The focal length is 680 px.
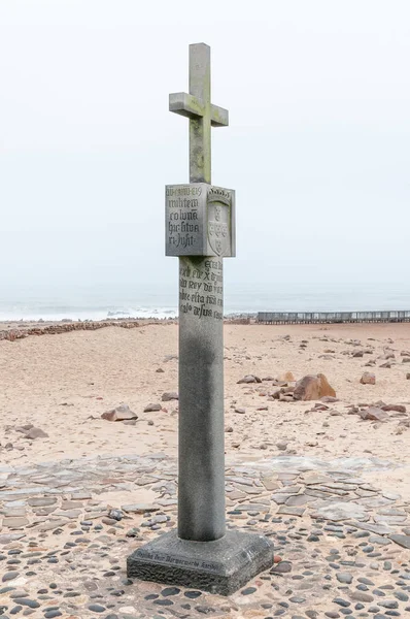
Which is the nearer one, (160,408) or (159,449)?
(159,449)

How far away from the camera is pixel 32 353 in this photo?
20500 millimetres

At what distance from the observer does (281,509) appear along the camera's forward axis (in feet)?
22.8

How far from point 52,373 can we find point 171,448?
841 centimetres

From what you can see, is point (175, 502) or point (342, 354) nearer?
point (175, 502)

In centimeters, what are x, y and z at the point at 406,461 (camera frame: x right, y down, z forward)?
(265, 200, 894)

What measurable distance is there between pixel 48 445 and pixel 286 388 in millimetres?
6390

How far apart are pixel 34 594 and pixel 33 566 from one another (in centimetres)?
53

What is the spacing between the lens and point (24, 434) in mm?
10742

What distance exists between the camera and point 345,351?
79.3 feet

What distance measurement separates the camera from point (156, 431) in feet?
36.3

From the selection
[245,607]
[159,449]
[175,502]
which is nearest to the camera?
[245,607]

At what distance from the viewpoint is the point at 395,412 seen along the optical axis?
40.9 feet

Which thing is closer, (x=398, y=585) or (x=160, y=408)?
(x=398, y=585)

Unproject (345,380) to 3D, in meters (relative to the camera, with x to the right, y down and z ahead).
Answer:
(3.47, 1.74, 16.73)

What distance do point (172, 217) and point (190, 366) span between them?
46.9 inches

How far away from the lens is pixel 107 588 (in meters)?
5.15

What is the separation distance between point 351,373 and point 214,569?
13.4 metres

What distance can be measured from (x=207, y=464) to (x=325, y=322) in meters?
41.9

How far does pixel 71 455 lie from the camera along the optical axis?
9508 millimetres

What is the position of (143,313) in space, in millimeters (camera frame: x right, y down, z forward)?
(-6957, 409, 77000)

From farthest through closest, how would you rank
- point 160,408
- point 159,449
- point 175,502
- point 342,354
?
1. point 342,354
2. point 160,408
3. point 159,449
4. point 175,502

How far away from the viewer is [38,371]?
17.8 meters
